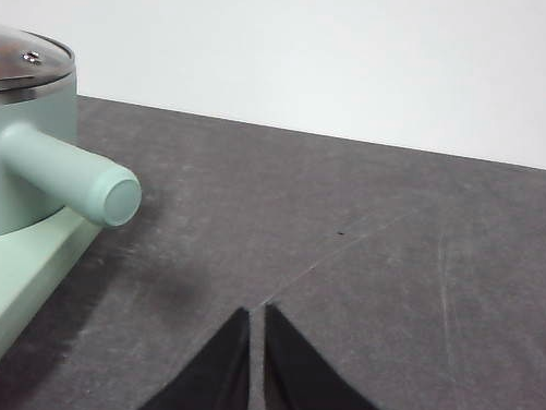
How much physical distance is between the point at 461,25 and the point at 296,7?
0.216 m

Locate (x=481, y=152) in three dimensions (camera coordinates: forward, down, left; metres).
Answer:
(0.727, -0.077, -0.301)

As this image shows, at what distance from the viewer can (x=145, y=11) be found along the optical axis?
673mm

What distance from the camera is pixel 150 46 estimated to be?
0.696 metres

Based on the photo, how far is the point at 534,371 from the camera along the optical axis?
0.341 meters

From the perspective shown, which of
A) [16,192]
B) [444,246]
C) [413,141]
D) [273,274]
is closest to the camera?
[16,192]

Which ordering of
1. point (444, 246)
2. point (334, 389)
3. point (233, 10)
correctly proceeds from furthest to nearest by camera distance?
point (233, 10) > point (444, 246) > point (334, 389)

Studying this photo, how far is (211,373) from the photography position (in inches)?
3.46

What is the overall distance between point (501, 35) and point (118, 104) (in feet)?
1.756

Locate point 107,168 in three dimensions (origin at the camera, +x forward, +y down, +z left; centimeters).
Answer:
(23.6, -1.8, 8.0)

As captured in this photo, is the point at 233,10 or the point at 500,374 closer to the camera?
the point at 500,374

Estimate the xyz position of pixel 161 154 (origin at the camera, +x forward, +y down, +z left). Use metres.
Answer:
(0.578, -0.060, 0.132)

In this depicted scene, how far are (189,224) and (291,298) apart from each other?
128 mm

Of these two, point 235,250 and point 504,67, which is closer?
point 235,250

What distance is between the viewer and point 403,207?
0.547 meters

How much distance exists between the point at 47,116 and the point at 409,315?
28.5cm

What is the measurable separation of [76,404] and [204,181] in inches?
11.84

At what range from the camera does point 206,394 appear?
81 mm

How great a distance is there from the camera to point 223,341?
3.95 inches

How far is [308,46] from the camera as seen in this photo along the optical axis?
67.8 centimetres

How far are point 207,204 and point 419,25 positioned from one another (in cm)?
39.1

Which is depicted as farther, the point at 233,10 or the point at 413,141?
the point at 413,141

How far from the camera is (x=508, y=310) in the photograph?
1.320 ft
